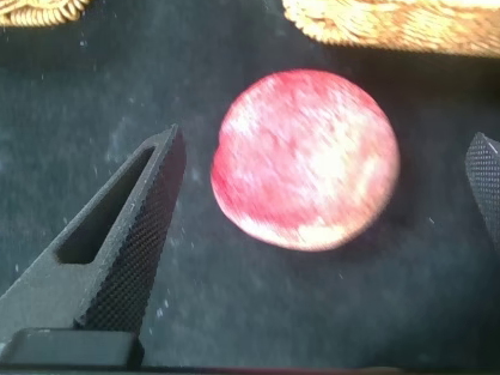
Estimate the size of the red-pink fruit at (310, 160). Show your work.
Actual span ≈ 6.1 cm
Edge pixels: (218, 138), (395, 182)
Apparent span = √((395 − 218)² + (182 − 138)²) = 182 px
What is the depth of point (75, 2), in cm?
18.4
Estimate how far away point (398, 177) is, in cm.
17.9
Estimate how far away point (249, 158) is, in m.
0.121
